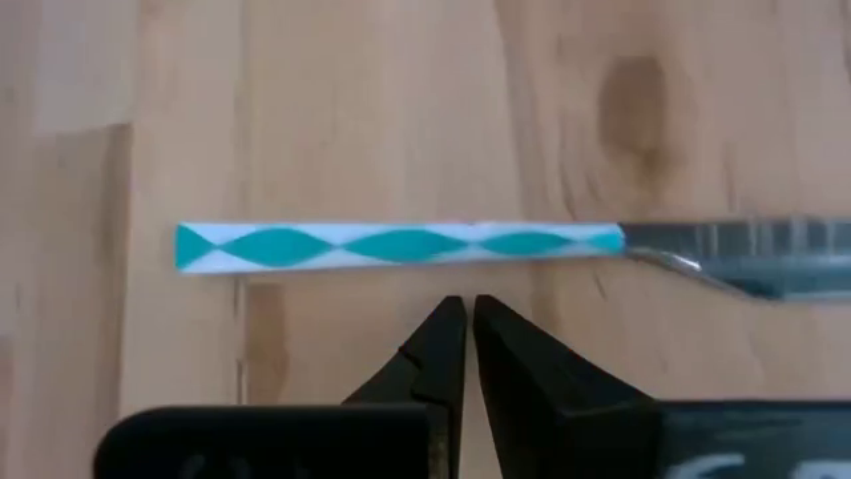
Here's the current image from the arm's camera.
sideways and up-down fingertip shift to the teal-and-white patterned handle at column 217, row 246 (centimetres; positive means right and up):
[-7, +1]
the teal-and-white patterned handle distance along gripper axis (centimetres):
2
